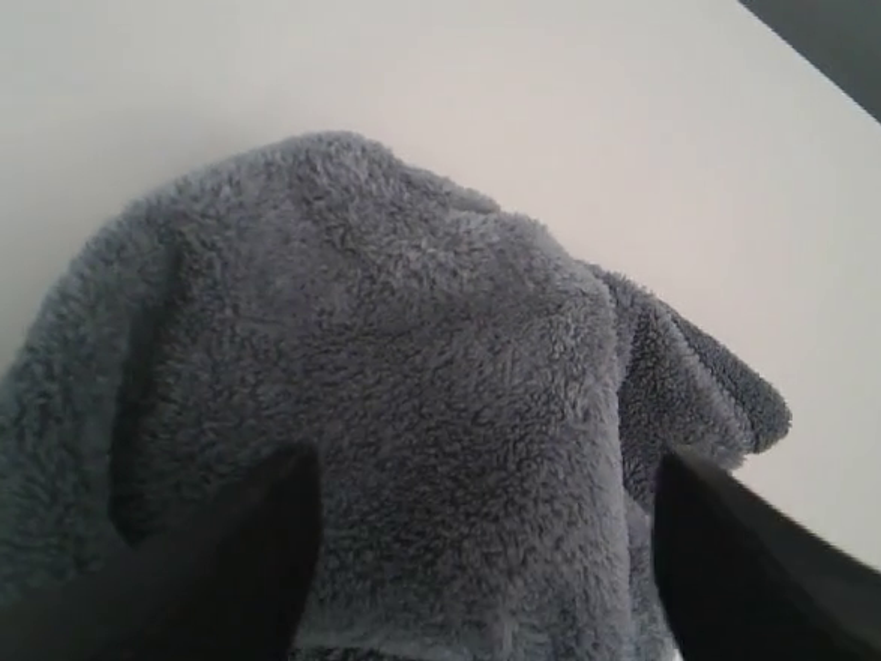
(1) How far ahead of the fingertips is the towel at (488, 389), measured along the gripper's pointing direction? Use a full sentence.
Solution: The approach-axis offset between the TCP and the towel at (488, 389) is 0.044 metres.
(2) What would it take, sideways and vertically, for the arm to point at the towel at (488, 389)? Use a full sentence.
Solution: Aligning the claw with the towel at (488, 389) in the gripper frame takes 0.001 metres to the right and 0.006 metres up.
